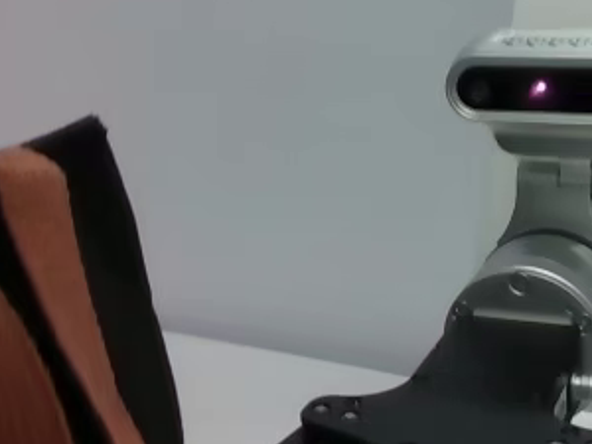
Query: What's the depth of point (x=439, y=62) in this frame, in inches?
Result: 31.2 in
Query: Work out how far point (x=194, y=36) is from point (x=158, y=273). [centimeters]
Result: 16.9 cm
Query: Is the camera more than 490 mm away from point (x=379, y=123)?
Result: Yes
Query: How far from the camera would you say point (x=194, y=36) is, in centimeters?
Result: 83.0 cm
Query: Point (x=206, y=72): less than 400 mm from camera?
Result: No
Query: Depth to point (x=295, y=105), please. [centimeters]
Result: 82.0 cm
